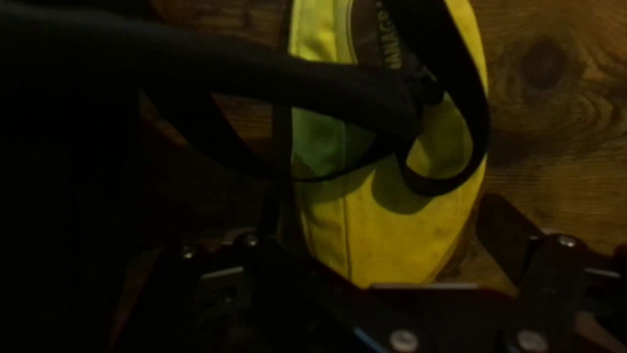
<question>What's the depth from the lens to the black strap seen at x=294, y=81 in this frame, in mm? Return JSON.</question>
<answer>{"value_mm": 95}</answer>
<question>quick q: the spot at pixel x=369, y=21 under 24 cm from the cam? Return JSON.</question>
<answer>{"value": true}</answer>
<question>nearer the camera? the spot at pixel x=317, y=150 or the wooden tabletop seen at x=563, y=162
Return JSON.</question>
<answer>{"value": "spot at pixel x=317, y=150"}</answer>
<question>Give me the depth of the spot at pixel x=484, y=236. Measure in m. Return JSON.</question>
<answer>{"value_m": 0.152}</answer>
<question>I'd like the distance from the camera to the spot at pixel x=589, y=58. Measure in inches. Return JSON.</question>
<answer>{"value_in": 7.6}</answer>
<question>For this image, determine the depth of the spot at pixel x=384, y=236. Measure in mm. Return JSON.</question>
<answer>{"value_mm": 158}</answer>
